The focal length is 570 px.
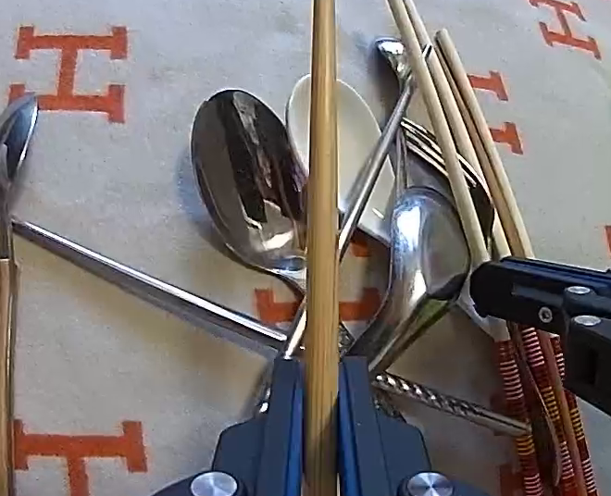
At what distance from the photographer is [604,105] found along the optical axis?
0.282 meters

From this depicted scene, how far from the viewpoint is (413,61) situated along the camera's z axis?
0.240 meters

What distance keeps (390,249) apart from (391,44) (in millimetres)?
103

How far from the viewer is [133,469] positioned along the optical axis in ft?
0.551

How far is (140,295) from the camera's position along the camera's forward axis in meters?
0.185

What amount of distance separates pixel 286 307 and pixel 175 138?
7.4cm

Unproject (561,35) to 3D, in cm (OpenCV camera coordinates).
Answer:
(14.7, -12.2, 28.9)

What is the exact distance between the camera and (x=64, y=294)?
0.177m

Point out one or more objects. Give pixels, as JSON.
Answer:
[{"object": "bamboo chopstick", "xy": [323, 163]}]

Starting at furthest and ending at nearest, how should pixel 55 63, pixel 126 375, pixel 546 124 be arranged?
1. pixel 546 124
2. pixel 55 63
3. pixel 126 375

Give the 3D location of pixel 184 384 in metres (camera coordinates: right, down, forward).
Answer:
(-0.040, 0.045, 0.181)

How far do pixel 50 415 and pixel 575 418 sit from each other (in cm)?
20.2

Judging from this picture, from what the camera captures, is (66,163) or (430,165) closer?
(66,163)

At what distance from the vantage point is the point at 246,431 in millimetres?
96

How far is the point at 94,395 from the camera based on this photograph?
171 millimetres

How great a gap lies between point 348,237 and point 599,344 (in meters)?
0.102

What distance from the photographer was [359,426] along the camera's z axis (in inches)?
3.74

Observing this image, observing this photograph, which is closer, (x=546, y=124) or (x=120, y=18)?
(x=120, y=18)
